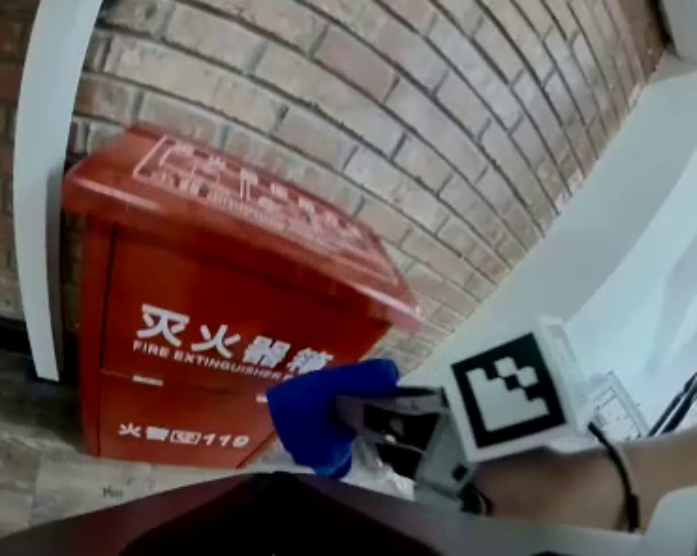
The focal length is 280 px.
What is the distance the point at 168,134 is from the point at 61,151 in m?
0.153

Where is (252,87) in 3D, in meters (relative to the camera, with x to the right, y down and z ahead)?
(-0.113, -0.260, 0.345)

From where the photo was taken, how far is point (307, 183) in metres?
0.447

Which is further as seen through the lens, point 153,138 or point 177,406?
point 177,406

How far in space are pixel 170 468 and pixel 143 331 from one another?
16.22 inches

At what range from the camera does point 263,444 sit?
0.446 metres

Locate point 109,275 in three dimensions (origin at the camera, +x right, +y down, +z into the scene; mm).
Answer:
(-196, -11, 188)

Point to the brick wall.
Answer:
(387, 27)

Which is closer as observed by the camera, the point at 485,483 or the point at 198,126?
the point at 485,483

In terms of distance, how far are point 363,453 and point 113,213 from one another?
88.3 cm

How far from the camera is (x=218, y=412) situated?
34.4 centimetres

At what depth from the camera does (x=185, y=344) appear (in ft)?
0.837

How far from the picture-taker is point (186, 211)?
18.7cm

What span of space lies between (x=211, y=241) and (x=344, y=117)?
0.314 m

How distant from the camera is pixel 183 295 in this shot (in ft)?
0.734

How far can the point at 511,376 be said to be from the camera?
143 millimetres

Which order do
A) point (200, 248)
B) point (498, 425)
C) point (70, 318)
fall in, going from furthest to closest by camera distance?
1. point (70, 318)
2. point (200, 248)
3. point (498, 425)

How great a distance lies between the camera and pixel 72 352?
0.409 m
